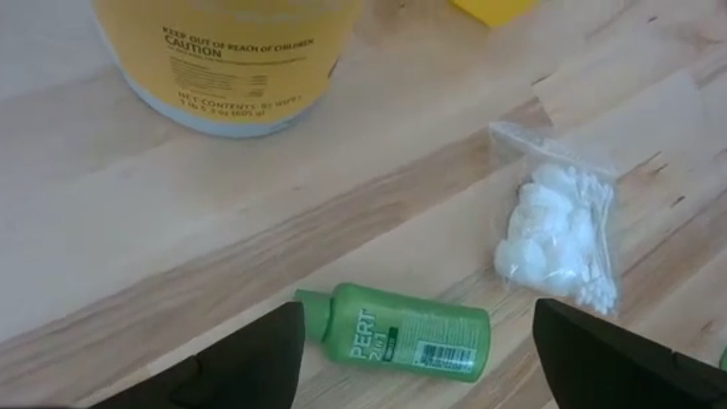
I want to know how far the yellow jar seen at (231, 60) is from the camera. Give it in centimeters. 14.8 centimetres
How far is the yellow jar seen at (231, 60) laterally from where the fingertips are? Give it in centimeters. 6.4 centimetres to the left
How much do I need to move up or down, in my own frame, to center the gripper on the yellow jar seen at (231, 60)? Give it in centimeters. 6.4 centimetres up
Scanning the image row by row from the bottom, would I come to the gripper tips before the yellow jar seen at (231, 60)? yes
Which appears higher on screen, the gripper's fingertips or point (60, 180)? point (60, 180)
